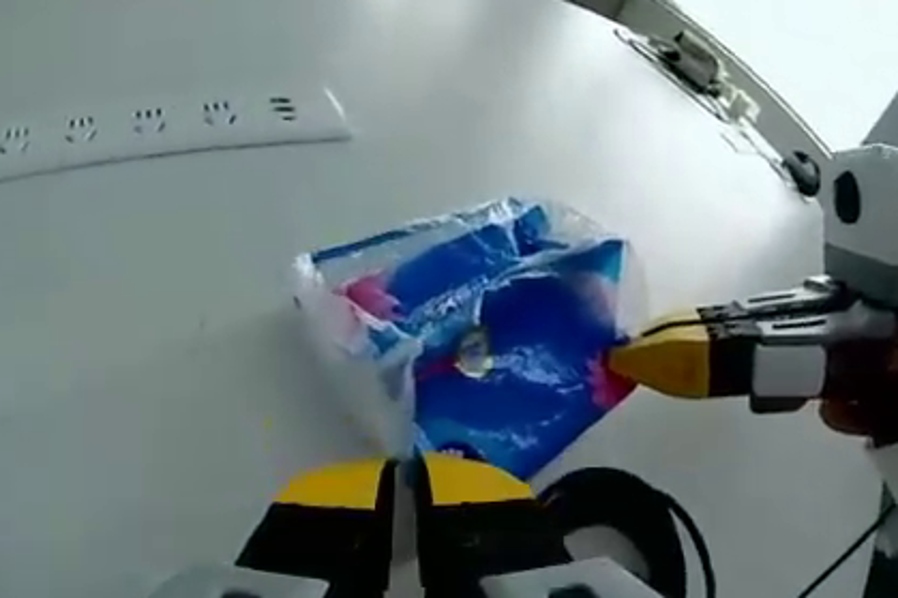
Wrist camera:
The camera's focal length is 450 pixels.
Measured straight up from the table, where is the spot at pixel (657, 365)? Its height is 4.9 centimetres.
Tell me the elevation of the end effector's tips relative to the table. I'd estimate 3.6 centimetres.
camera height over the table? The camera is at 15.6 centimetres.
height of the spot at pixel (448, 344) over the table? It's 4.1 centimetres up.
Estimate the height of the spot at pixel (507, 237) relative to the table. Its height is 4.4 centimetres.
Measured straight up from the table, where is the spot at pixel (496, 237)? It's 4.4 centimetres up.
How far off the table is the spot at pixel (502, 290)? It's 4.5 centimetres up.
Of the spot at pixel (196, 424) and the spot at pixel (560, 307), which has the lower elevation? The spot at pixel (196, 424) is lower.
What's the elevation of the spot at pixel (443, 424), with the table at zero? Its height is 3.5 centimetres.
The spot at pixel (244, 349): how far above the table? It's 0.0 centimetres up.
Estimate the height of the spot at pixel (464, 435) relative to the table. It's 3.3 centimetres up.
